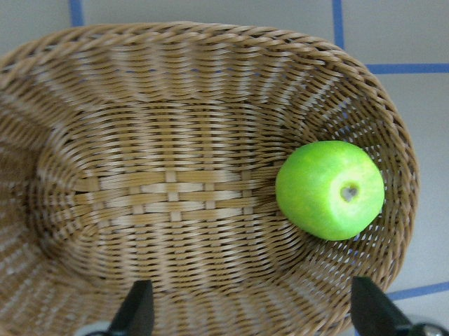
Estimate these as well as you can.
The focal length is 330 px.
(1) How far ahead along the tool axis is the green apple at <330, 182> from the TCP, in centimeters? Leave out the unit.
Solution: 8.5
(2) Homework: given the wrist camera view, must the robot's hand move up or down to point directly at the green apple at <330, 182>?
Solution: up
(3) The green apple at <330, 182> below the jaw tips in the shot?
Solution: no
